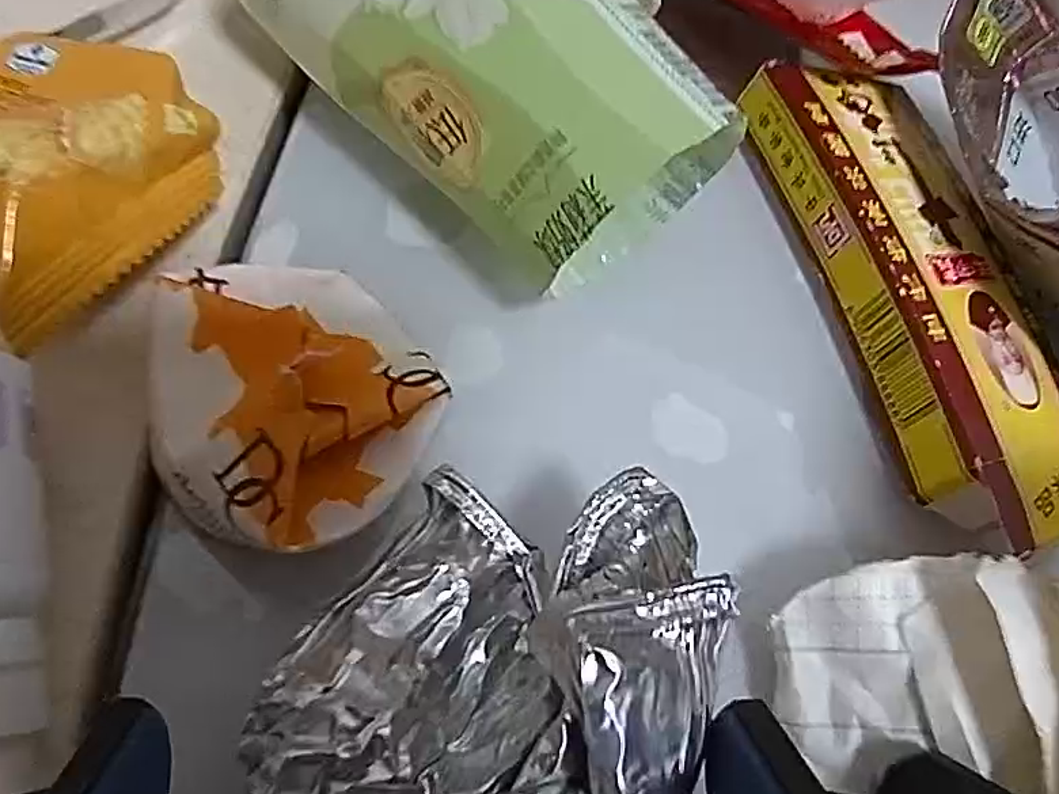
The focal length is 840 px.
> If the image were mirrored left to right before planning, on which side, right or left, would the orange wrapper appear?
Right.
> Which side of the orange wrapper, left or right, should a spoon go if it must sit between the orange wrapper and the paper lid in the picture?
Right.
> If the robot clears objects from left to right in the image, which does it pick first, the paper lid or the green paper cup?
The paper lid.
